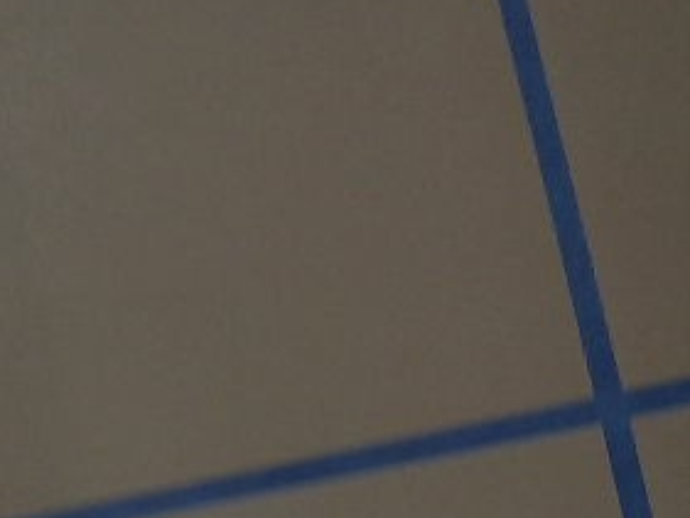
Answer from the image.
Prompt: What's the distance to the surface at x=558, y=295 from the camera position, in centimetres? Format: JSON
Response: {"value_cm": 39.5}

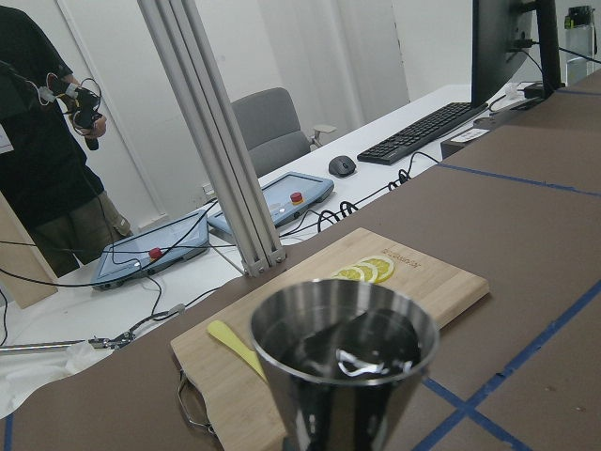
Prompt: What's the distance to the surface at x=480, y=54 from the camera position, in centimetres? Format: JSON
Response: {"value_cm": 92.5}

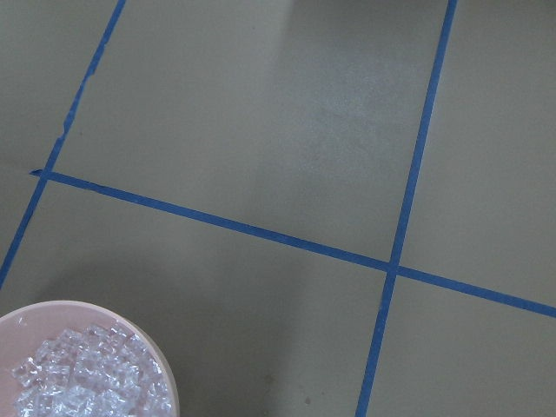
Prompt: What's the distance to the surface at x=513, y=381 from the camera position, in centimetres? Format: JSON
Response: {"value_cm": 39.5}

